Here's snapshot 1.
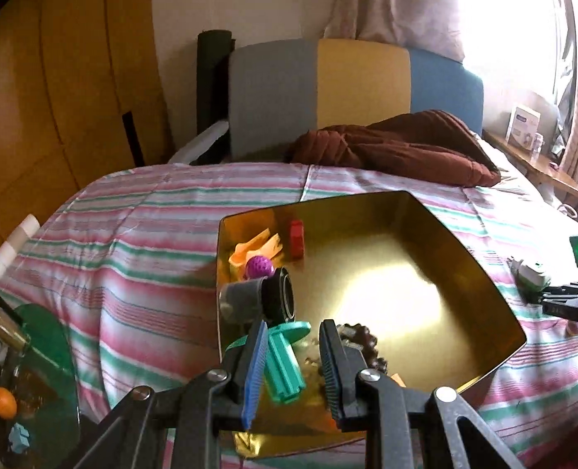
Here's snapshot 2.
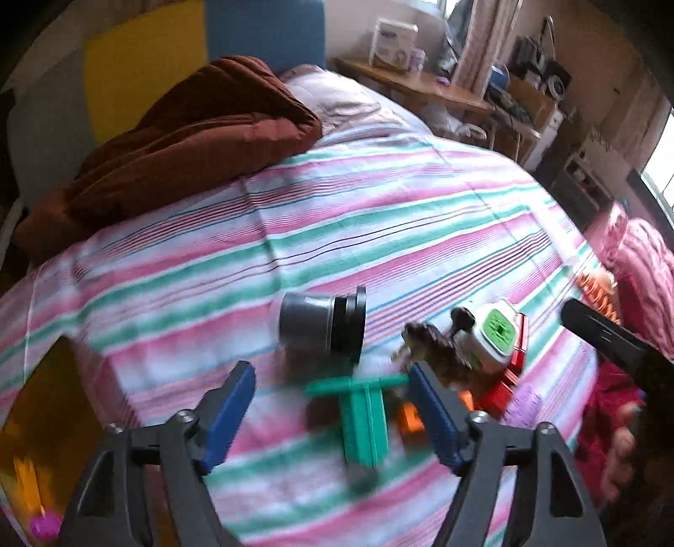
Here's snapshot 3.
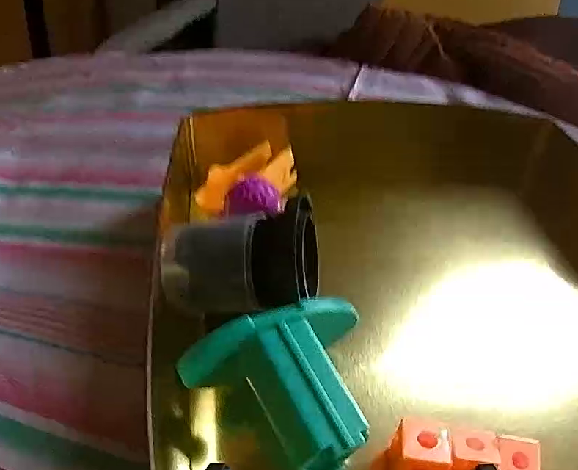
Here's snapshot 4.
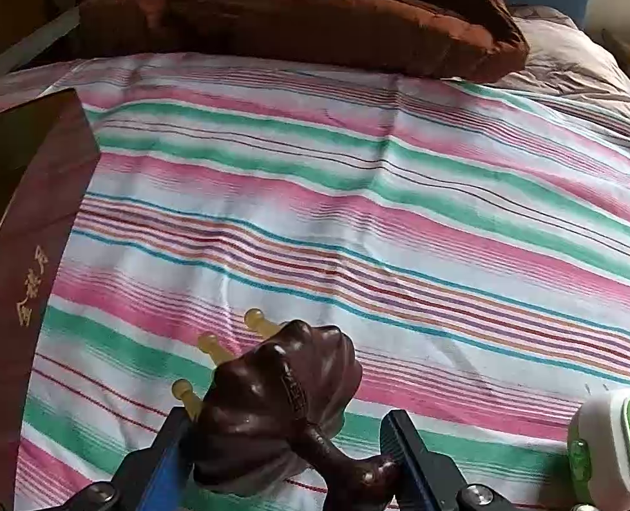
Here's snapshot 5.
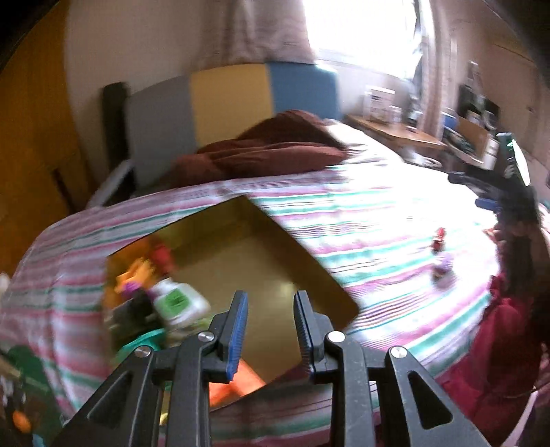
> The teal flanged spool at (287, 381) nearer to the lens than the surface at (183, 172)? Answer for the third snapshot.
yes
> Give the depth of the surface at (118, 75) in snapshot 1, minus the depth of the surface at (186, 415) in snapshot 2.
74.4 centimeters
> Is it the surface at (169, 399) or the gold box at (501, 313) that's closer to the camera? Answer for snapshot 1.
the surface at (169, 399)
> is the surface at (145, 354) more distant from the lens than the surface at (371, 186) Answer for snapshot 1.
no
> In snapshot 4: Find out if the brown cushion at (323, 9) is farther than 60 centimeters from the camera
no
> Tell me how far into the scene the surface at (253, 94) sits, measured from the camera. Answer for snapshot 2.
27.8 centimeters
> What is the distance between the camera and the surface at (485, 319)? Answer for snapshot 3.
22.5 centimeters
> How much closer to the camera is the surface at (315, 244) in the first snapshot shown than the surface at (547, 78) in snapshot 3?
9.7 centimeters
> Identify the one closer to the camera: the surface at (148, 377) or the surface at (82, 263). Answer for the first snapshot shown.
the surface at (148, 377)
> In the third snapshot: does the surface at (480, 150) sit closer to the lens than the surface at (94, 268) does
no
